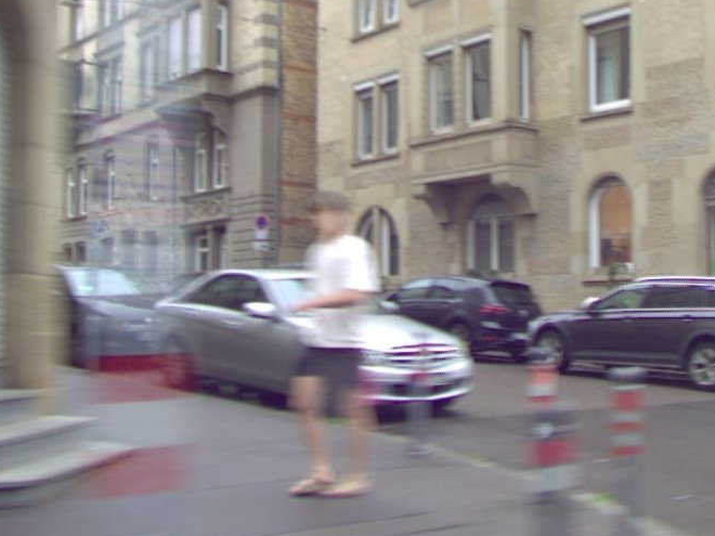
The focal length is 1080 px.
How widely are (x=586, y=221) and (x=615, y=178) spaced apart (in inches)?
41.4

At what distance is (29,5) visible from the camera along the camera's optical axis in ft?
23.7

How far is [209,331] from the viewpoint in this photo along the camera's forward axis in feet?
39.7

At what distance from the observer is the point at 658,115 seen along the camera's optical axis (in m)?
20.9

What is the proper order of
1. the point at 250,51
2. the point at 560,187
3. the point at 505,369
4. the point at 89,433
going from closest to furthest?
the point at 89,433 → the point at 505,369 → the point at 560,187 → the point at 250,51

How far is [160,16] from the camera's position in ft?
7.17

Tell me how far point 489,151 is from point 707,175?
5.01m

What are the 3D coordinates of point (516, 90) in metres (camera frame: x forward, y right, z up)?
(22.95, 3.39, 3.65)

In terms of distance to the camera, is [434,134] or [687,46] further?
[434,134]

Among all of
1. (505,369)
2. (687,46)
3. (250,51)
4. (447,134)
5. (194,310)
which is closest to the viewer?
(194,310)

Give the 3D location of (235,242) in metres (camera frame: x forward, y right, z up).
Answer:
(33.49, -3.79, 0.79)

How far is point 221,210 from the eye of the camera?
34.2 metres

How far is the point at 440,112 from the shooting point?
84.9 feet

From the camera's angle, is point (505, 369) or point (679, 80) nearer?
point (505, 369)

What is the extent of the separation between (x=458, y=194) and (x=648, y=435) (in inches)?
643

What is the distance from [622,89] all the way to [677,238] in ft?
12.5

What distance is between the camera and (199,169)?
36.2m

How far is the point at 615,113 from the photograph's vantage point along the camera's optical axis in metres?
21.7

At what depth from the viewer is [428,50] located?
2509 centimetres

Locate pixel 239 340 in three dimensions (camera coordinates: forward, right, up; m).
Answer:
(11.65, -1.27, -0.76)

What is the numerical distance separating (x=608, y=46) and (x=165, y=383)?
1488 centimetres

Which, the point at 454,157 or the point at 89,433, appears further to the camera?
the point at 454,157

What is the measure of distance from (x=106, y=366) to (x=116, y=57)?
30162 mm
